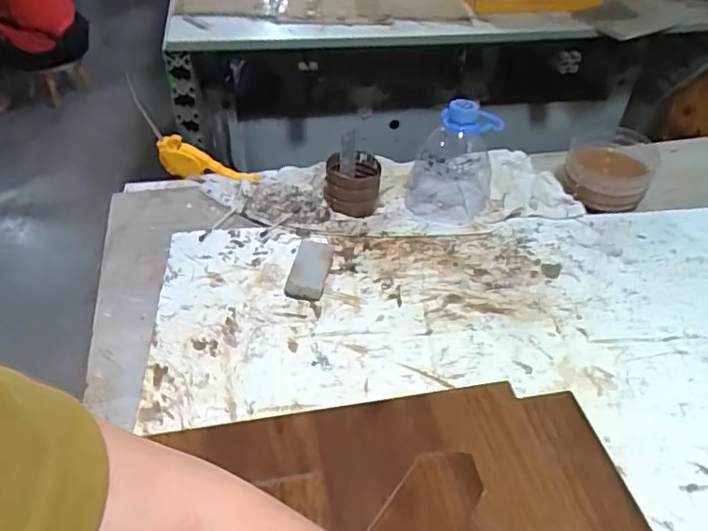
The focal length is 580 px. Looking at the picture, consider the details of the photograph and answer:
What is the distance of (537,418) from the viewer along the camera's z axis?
0.39 meters

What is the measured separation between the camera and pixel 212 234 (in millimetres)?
657

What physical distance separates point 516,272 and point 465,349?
0.13 m

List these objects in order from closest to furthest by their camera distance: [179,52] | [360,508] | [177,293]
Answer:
[360,508] → [177,293] → [179,52]

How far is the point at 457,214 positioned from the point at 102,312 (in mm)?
405

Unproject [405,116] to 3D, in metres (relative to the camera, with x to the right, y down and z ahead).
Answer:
(0.160, -0.459, 1.791)

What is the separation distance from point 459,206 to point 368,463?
43.4cm

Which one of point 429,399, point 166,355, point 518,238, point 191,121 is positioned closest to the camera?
point 429,399

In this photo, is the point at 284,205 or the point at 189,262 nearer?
the point at 189,262

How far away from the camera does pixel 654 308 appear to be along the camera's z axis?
1.931 ft

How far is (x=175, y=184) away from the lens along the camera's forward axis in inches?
29.44

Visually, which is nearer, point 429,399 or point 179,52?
point 429,399

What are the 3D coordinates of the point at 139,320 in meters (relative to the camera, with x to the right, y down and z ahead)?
(-0.209, 0.053, 0.567)

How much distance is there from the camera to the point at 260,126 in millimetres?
1937

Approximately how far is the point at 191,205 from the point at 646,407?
21.04 inches

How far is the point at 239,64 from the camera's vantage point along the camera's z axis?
6.372 feet

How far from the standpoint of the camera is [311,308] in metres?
0.57

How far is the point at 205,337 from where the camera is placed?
54.4cm

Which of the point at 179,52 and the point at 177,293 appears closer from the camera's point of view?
the point at 177,293

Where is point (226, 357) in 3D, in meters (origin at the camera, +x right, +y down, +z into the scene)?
(-0.116, 0.084, 0.528)

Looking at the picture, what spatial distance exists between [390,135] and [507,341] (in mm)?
1393

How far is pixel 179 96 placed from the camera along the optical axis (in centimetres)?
131.7

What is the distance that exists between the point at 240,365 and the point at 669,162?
677mm
